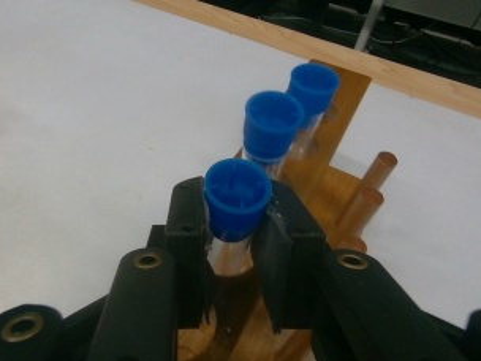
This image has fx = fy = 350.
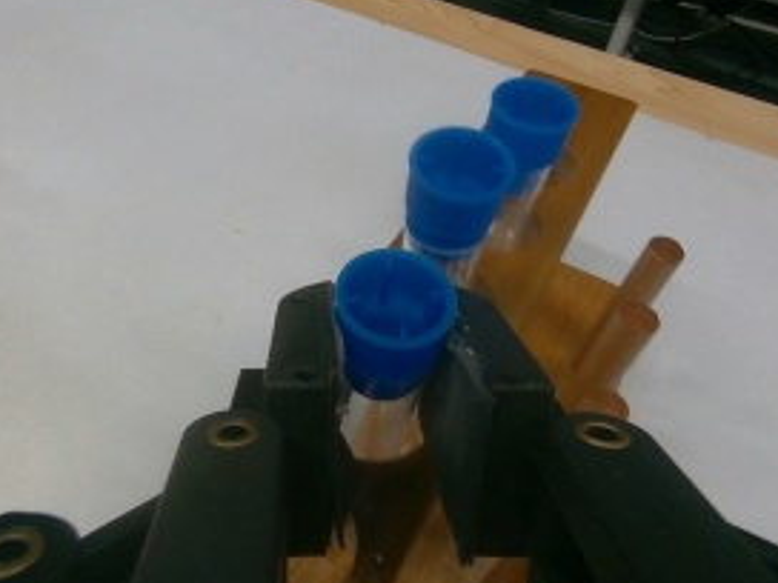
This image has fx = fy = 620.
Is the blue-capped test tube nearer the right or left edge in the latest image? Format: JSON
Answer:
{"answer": "right"}
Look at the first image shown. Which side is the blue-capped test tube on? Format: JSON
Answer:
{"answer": "right"}
